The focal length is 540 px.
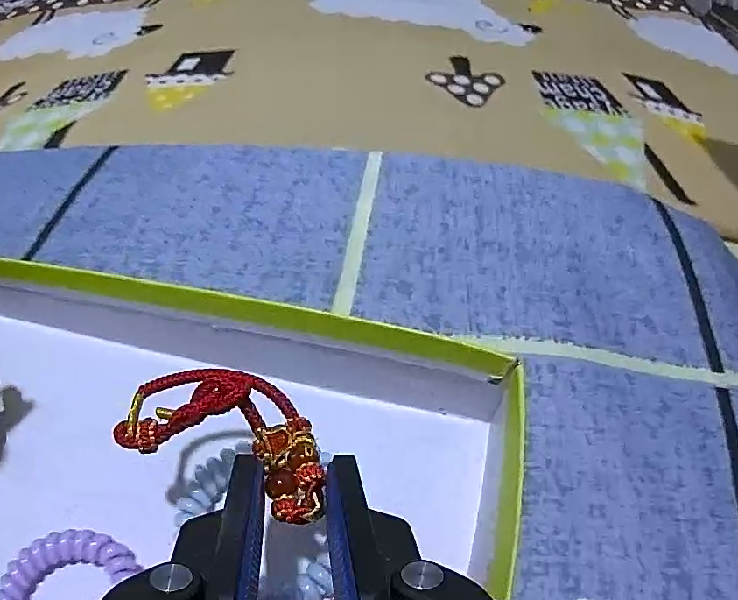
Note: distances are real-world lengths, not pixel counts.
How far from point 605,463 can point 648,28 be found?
90.8 centimetres

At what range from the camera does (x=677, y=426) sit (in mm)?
169

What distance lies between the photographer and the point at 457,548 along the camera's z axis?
0.464 feet

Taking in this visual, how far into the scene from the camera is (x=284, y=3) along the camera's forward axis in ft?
2.375

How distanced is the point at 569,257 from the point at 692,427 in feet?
0.298

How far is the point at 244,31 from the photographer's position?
63.5 centimetres

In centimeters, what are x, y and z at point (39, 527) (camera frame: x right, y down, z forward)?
(-10.1, 7.1, 13.4)

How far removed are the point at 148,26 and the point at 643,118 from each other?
0.668 m

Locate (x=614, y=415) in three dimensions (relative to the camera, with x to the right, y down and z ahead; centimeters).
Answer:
(8.7, 3.8, 17.2)

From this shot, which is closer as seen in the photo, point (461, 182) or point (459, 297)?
point (459, 297)

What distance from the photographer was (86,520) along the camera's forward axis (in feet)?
0.455

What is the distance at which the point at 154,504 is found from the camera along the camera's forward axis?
14.5cm

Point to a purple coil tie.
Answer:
[66, 554]

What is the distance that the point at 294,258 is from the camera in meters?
0.220

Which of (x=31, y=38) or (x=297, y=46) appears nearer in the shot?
(x=297, y=46)

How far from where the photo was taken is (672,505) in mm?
148

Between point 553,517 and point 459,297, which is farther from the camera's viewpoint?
point 459,297

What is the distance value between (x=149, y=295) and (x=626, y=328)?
0.180m

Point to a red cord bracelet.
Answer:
(205, 407)
